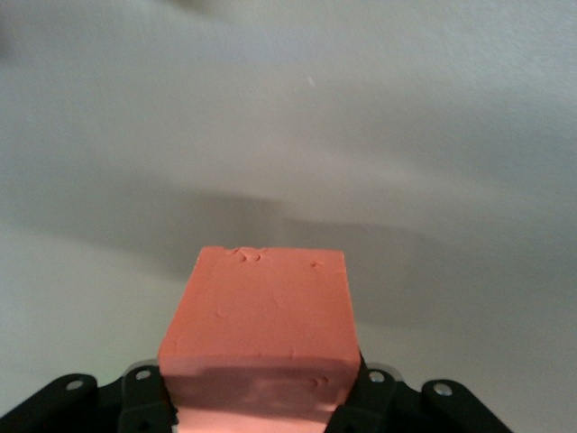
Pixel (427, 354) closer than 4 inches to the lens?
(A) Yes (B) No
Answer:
B
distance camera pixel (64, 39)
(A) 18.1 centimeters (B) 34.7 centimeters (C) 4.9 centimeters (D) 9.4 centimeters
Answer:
A
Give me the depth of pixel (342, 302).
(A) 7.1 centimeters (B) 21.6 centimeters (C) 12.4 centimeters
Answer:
C
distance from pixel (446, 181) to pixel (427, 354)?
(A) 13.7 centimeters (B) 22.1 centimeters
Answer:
A
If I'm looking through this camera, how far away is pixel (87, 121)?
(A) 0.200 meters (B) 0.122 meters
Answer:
A
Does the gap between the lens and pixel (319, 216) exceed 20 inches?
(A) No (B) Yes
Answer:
A
